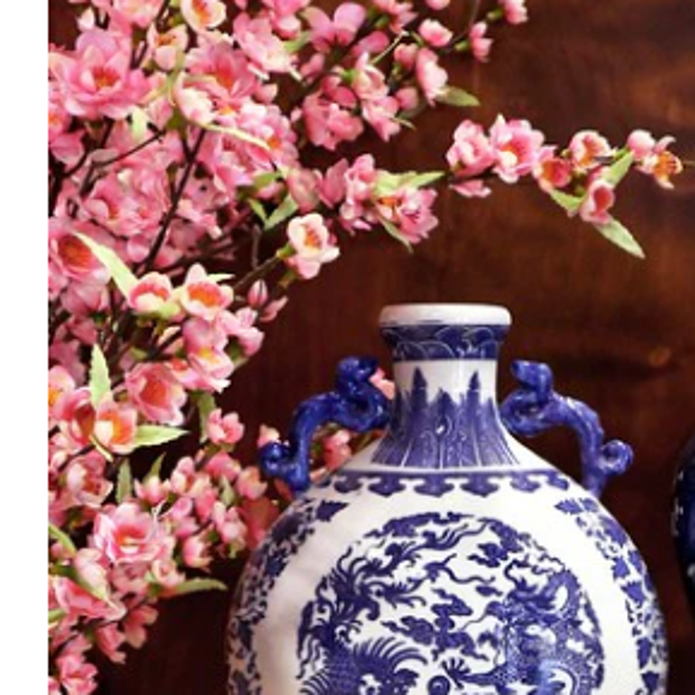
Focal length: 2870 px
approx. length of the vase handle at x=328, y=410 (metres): 0.08
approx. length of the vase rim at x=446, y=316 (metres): 0.06
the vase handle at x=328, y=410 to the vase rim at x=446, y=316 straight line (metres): 0.08
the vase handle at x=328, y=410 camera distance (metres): 1.42
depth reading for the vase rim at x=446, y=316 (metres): 1.39
